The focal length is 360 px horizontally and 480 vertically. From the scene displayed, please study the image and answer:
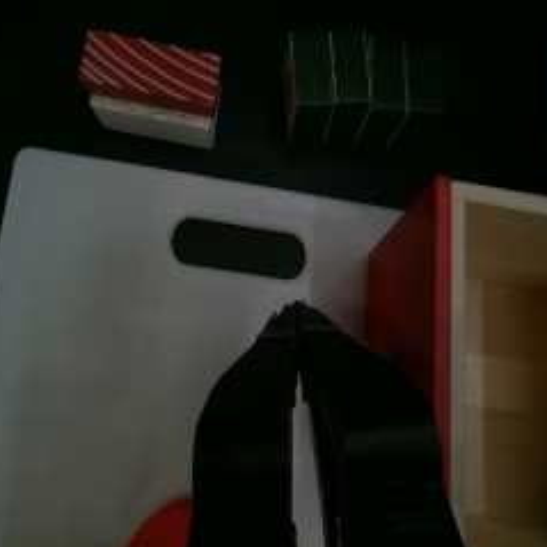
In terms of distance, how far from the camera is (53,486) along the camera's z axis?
200 millimetres

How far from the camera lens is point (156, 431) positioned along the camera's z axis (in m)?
0.210

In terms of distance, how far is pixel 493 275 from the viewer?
0.730 feet

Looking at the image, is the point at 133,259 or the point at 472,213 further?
the point at 133,259

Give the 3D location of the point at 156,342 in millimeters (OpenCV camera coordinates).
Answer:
(-71, 31, 219)

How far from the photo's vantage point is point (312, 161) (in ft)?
0.817

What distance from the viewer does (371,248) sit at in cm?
24.2

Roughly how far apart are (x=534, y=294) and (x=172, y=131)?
0.252m

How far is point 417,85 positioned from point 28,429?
0.914ft

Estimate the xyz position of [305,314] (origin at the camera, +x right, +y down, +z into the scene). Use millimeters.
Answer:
(11, 11, 126)

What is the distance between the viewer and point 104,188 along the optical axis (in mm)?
232

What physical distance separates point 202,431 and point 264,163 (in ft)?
0.627

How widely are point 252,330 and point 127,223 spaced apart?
0.314 ft

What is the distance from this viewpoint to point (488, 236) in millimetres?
176

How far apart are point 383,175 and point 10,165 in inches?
9.75

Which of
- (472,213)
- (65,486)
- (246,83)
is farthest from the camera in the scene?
(246,83)

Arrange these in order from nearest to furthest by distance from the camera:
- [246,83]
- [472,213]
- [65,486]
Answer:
[472,213] → [65,486] → [246,83]

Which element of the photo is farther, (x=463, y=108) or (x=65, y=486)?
(x=463, y=108)

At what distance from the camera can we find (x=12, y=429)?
0.203 m

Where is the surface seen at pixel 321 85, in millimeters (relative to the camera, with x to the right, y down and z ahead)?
(29, -85, 216)

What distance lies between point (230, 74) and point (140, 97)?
67 mm

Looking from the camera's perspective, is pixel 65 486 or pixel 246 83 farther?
pixel 246 83

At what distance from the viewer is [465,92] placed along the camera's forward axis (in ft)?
0.892
